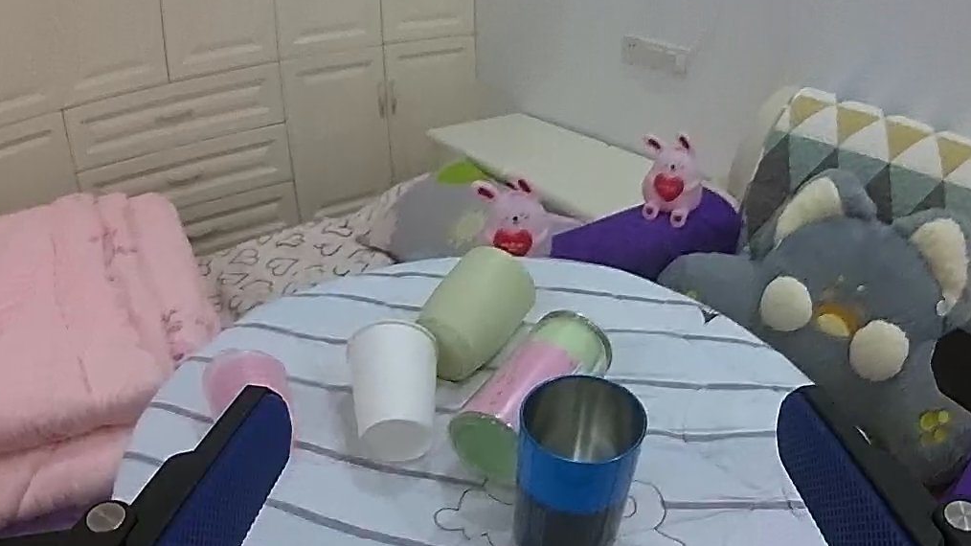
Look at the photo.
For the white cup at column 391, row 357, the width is 6cm.
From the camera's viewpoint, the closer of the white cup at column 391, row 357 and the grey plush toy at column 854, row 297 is the white cup.
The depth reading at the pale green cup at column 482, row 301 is 48cm.
